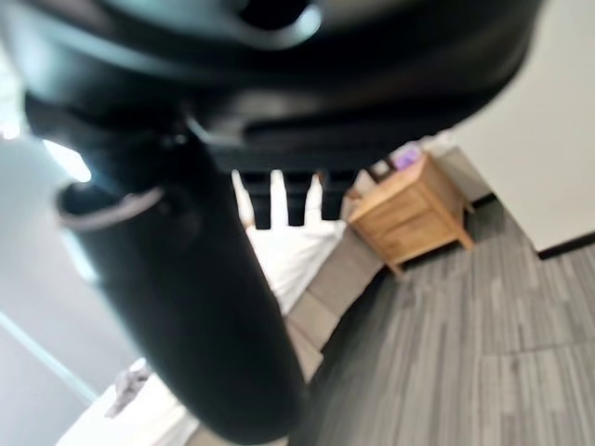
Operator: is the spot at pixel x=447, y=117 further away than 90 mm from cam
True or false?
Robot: False.
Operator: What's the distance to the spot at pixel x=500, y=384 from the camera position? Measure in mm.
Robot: ~754 mm.
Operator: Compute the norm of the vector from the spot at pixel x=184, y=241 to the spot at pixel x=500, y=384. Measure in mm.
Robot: ~989 mm.
